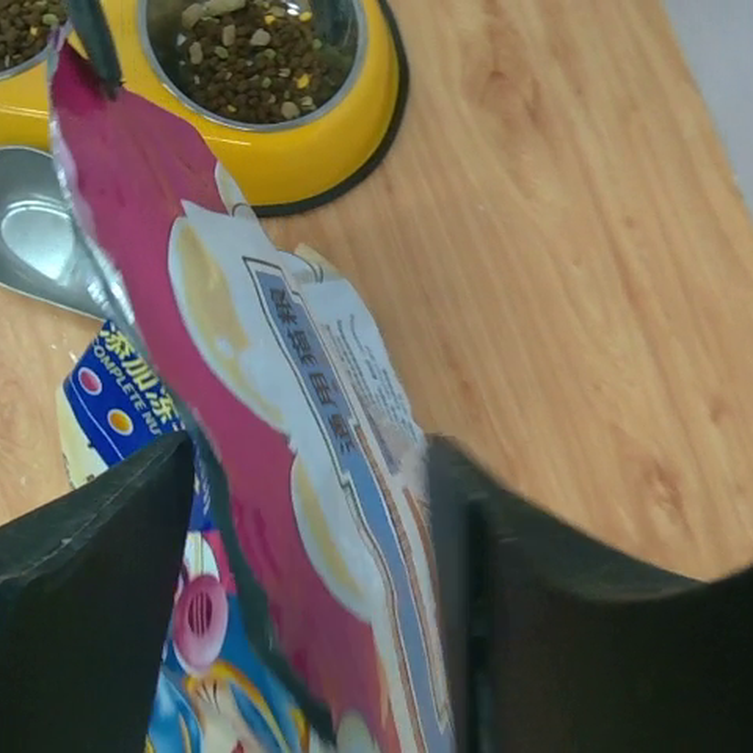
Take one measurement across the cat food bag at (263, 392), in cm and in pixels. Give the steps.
Actual size ≈ 15.0 cm
Edges: (59, 412), (397, 380)
Size in the image = sqrt((397 - 59)^2 + (412 - 380)^2) = 340 px
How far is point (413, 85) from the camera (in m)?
0.472
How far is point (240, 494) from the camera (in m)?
0.135
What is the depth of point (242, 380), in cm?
15.1
